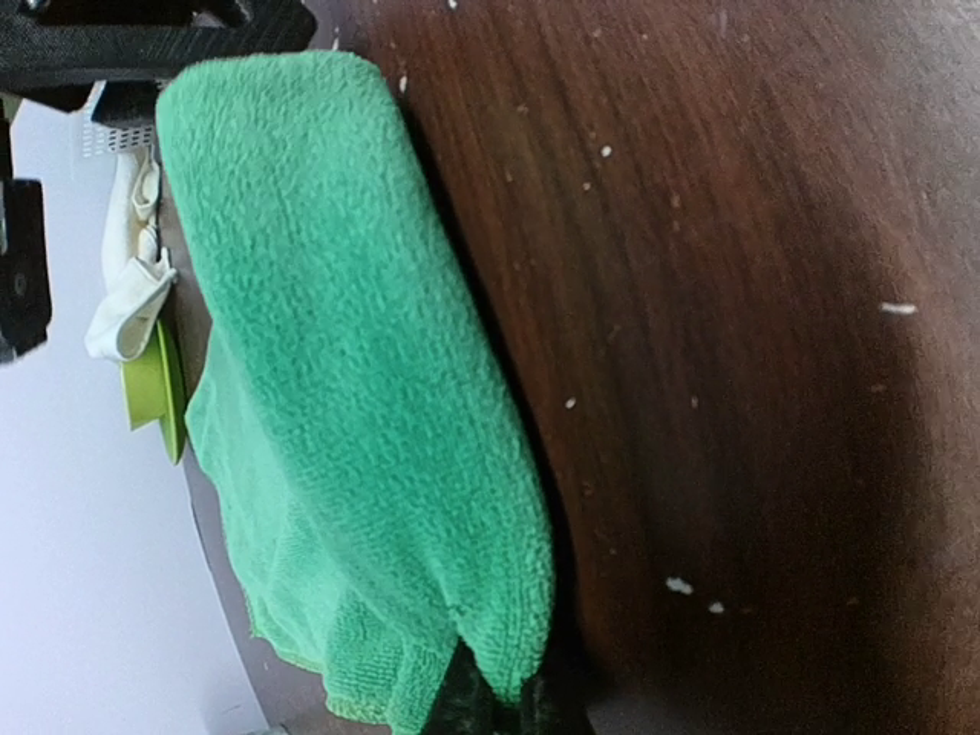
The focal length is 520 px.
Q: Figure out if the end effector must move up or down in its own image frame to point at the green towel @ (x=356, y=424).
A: up
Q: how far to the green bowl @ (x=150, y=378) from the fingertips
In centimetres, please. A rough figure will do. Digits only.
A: 44
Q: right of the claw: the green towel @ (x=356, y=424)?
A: no
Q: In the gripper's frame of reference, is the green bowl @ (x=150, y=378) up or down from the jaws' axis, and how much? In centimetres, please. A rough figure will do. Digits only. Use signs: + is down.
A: 7
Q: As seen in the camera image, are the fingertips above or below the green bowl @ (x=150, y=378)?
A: below
